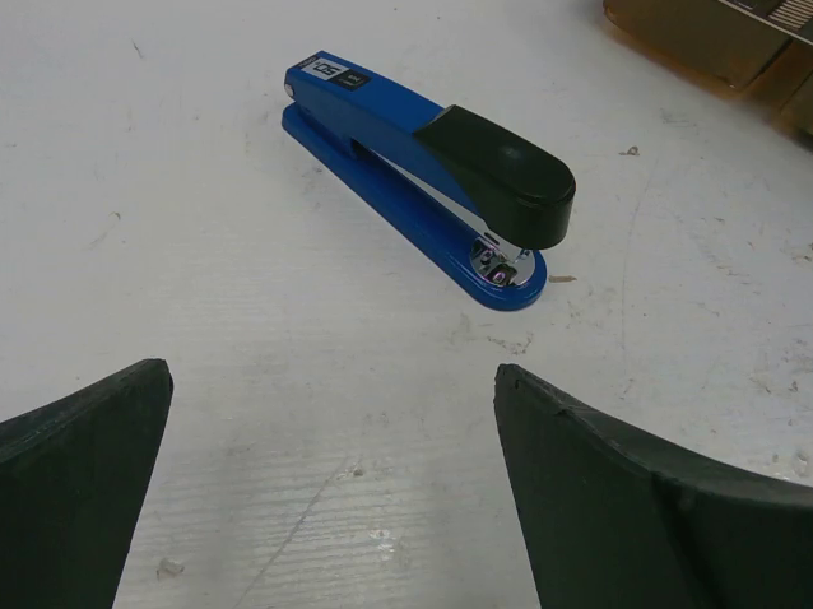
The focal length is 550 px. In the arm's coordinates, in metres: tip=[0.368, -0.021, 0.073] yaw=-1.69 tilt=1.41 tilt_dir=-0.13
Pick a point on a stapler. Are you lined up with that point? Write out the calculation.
Stapler: at (374, 130)
Spot straight below the gripper: (329, 442)
Offset right in the image ≈ 0.015 m
Offset up in the image ≈ 0.121 m
Image right, in the arm's axes = (cos(yaw), sin(yaw)) = (cos(-1.69), sin(-1.69)) = (-0.119, -0.993)
Image up, in the arm's axes = (-sin(yaw), cos(yaw)) = (0.993, -0.119)
Move = offset right × image right + offset up × image up = 0.015 × (-0.119, -0.993) + 0.121 × (0.993, -0.119) = (0.118, -0.029) m
Goal = tip + move = (0.368, -0.021) + (0.118, -0.029) = (0.486, -0.050) m
Length of the move = √(0.118² + (-0.029)²) = 0.122 m
Lined up (within 0.02 m)? 0.122 ≥ 0.02, so no
